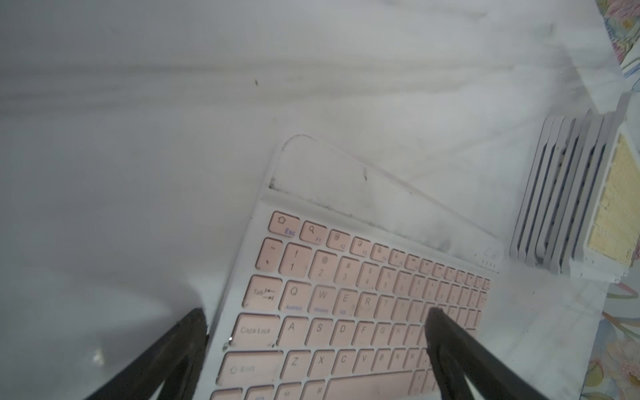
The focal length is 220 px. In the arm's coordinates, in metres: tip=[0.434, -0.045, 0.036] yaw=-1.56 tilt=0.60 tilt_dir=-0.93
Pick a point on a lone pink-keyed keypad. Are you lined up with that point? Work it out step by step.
Lone pink-keyed keypad: at (346, 311)
Spot straight below the gripper: (297, 296)
Error right in the image ≈ 0.031 m
Error up in the image ≈ -0.017 m
Image right, in the arm's axes = (cos(yaw), sin(yaw)) = (cos(-1.56), sin(-1.56)) = (0.011, -1.000)
Image up, in the arm's axes = (-sin(yaw), cos(yaw)) = (1.000, 0.011)
Move = error right × image right + error up × image up = 0.031 × (0.011, -1.000) + (-0.017) × (1.000, 0.011) = (-0.017, -0.031) m
Target = tip + move = (0.434, -0.045) + (-0.017, -0.031) = (0.417, -0.076) m
Distance to move = √((-0.017)² + (-0.031)²) = 0.035 m
Lined up (within 0.02 m)? 0.035 ≥ 0.02, so no
